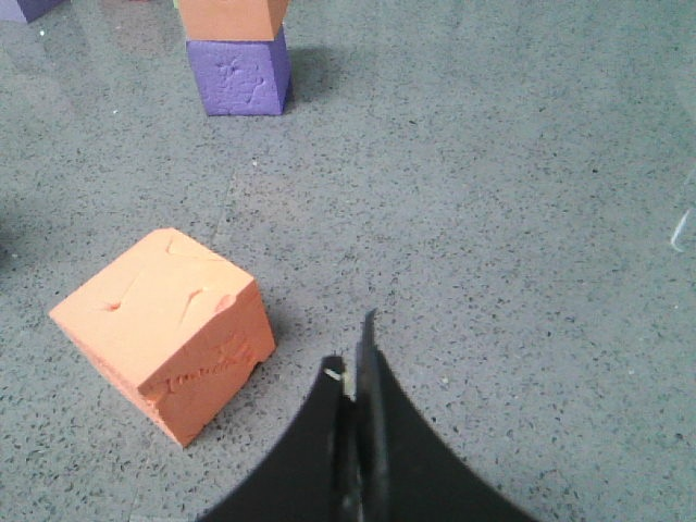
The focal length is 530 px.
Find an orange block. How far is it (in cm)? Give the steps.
Location: (231, 21)
Edges: (182, 20), (282, 20)
Size in the image = 282 - 182 = 100 px
True size ~ 6.6 cm
Depth = focal length * true size / size in the image = 530 * 6.6 / 100 = 35.0 cm
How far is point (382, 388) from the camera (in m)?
0.095
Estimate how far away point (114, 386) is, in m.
0.265
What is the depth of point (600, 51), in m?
0.437
